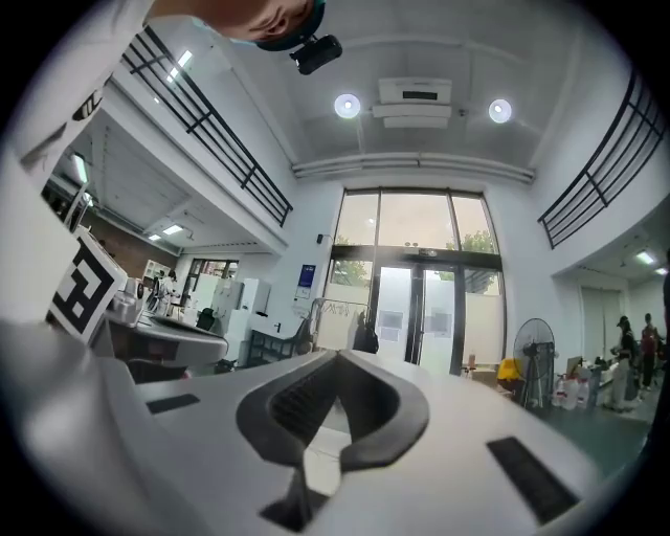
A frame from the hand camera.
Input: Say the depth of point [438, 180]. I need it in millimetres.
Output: Maybe 2979 mm.
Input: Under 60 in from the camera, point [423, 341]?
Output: no
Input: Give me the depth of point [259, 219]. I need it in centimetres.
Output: It's roughly 262.3 cm from the lens.
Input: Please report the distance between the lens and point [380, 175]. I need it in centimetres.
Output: It's roughly 328.2 cm from the lens.
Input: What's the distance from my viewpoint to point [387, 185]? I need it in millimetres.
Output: Depth: 3510 mm.
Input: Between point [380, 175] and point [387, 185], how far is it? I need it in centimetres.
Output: Just about 35.3 cm.
